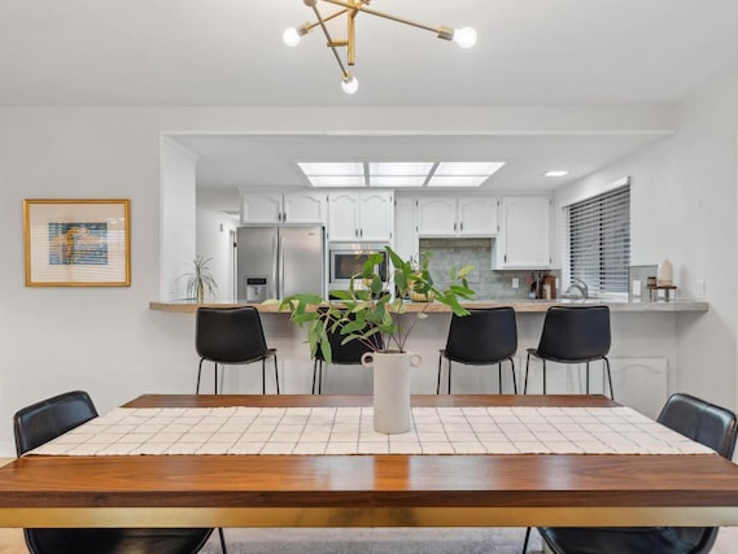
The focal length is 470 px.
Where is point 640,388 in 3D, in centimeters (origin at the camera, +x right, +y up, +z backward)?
(188, -77, -318)

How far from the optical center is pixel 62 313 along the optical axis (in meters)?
3.25

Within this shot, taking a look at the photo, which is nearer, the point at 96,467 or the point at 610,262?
the point at 96,467

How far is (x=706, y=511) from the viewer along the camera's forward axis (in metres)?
1.00

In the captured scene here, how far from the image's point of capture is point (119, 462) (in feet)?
3.87

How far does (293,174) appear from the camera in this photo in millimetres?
4460

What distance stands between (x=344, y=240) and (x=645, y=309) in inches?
120

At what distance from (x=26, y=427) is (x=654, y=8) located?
281 cm

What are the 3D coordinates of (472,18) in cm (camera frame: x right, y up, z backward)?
(47, 116, -209)

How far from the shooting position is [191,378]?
3.25 meters

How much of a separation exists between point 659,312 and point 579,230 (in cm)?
183

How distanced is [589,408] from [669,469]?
556 millimetres

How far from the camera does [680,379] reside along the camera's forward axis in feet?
10.2

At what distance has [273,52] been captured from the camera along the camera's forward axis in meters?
2.43

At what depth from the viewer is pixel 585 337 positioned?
2.64m

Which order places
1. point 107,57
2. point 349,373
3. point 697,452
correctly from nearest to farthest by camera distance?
1. point 697,452
2. point 107,57
3. point 349,373

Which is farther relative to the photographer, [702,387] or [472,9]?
[702,387]

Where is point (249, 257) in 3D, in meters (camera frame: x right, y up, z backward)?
(-1.22, 0.20, -4.80)

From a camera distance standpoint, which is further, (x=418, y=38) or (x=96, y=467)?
(x=418, y=38)

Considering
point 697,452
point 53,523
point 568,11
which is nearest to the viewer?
point 53,523

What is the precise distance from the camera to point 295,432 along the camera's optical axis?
1.39 meters

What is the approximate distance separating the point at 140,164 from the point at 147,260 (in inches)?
26.0

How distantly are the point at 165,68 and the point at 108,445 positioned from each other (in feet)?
6.98
